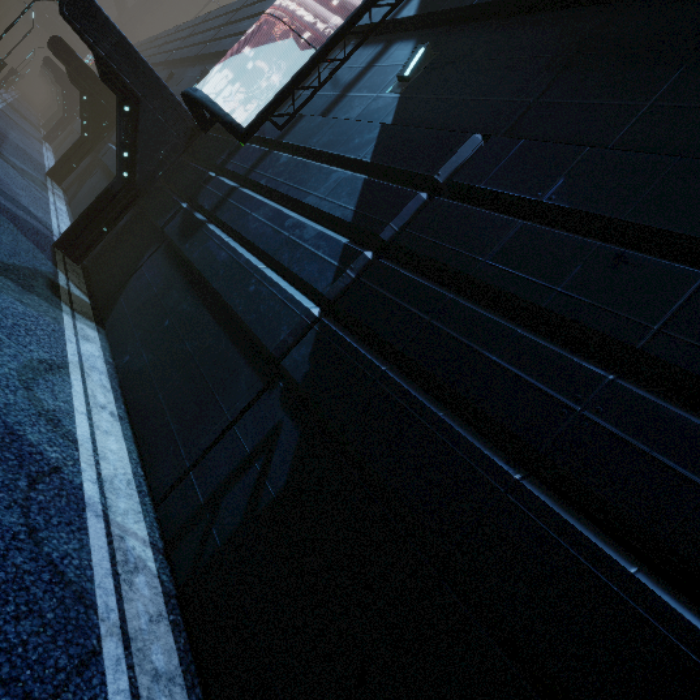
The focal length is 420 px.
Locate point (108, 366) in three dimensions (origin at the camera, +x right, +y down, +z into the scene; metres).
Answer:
(-4.27, 0.31, 7.14)

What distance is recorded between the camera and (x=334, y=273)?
16.5ft

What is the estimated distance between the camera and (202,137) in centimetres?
1094

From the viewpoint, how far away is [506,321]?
11.7 ft

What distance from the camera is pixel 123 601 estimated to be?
11.4ft

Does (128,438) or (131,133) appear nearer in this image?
(128,438)

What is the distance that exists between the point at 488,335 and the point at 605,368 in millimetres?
859

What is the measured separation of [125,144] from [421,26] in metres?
7.48

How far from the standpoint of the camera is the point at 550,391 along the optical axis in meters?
3.03

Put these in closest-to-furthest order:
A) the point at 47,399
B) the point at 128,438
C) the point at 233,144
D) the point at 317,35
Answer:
the point at 47,399, the point at 128,438, the point at 233,144, the point at 317,35

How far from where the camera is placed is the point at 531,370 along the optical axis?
125 inches

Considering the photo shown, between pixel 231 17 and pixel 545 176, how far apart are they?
19.9 m

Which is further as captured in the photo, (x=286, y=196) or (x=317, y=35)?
(x=317, y=35)

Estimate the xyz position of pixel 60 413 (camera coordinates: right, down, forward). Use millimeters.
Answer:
(-3584, 796, 4949)

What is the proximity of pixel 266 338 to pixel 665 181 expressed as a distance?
4.03m

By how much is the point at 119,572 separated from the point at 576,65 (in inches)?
287

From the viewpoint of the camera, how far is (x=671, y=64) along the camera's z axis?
4.36 meters

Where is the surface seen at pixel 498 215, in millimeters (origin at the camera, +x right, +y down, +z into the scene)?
(1428, -1295, 4173)

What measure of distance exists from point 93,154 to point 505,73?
2171 cm

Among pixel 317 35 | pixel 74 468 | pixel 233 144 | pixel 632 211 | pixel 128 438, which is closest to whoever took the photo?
pixel 632 211

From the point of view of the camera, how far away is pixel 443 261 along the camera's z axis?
166 inches

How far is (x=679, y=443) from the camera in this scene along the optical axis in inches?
98.9
